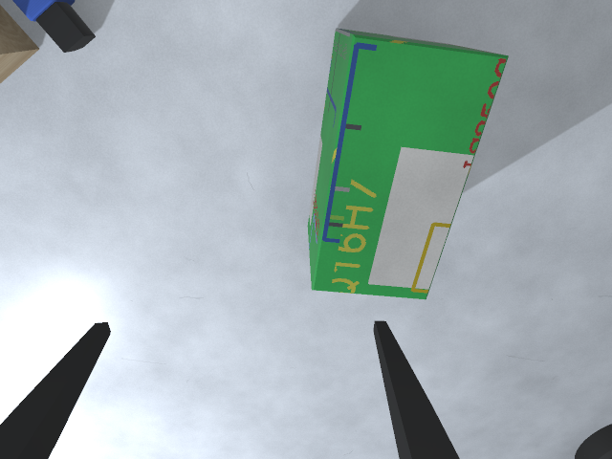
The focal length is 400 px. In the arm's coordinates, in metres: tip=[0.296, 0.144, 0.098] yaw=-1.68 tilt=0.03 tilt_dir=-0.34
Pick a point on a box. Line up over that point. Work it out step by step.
Box: at (394, 159)
Spot straight below the gripper: (265, 189)
Gap right in the picture ≈ 0.054 m
Gap up in the picture ≈ 0.039 m
Picture right, in the arm's axes = (cos(yaw), sin(yaw)) = (cos(-1.68), sin(-1.68)) = (-0.109, -0.994)
Picture up, in the arm's axes = (-sin(yaw), cos(yaw)) = (0.994, -0.109)
Move = gap right · picture right + gap up · picture up = 0.054 · (-0.109, -0.994) + 0.039 · (0.994, -0.109) = (0.033, -0.058) m
New position = tip + move = (0.296, 0.144) + (0.033, -0.058) = (0.329, 0.086) m
Distance to move = √(0.033² + (-0.058)²) = 0.067 m
Already lined up (within 0.02 m)? 0.067 ≥ 0.02, so no
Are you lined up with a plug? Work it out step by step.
Plug: at (58, 22)
Spot straight below the gripper: (265, 189)
Gap right in the picture ≈ -0.083 m
Gap up in the picture ≈ 0.083 m
Picture right, in the arm's axes = (cos(yaw), sin(yaw)) = (cos(-1.68), sin(-1.68)) = (-0.109, -0.994)
Picture up, in the arm's axes = (-sin(yaw), cos(yaw)) = (0.994, -0.109)
Move = gap right · picture right + gap up · picture up = -0.083 · (-0.109, -0.994) + 0.083 · (0.994, -0.109) = (0.092, 0.073) m
New position = tip + move = (0.296, 0.144) + (0.092, 0.073) = (0.388, 0.217) m
Distance to move = √(0.092² + 0.073²) = 0.117 m
Lined up (within 0.02 m)? 0.117 ≥ 0.02, so no
